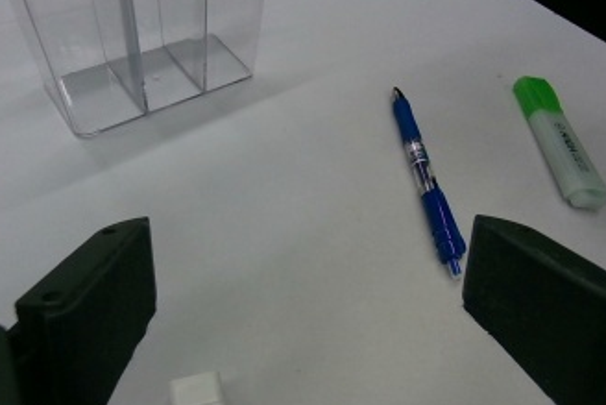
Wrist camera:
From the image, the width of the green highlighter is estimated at 2.6 cm.
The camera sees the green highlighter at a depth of 27.6 cm.
